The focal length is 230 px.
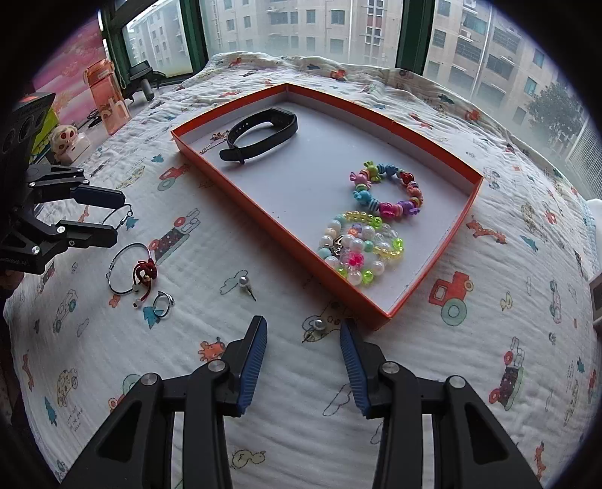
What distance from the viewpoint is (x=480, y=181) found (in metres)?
0.163

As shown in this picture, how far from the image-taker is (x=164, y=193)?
0.661ft

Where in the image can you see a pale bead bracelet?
(358,250)

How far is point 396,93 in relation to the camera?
0.305 meters

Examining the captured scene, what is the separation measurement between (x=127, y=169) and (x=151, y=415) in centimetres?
32.5

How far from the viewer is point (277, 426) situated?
0.339 ft

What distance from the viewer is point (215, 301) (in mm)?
143

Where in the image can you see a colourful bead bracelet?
(388, 188)

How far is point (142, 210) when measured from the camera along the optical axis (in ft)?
0.628

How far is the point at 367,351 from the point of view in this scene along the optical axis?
3.57 inches

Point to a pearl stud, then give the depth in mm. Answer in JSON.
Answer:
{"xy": [318, 324], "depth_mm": 135}

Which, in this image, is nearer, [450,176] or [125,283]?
[125,283]

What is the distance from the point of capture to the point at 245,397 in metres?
0.074

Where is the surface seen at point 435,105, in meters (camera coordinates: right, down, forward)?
(0.240, -0.278, 0.294)

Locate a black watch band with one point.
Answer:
(260,132)

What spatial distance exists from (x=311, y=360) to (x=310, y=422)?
0.037 metres

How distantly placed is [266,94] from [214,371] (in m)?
0.347

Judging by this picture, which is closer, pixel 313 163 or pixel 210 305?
pixel 210 305

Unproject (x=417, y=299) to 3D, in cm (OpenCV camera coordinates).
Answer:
(7.8, 2.7, 14.1)

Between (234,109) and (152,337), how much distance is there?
0.958ft
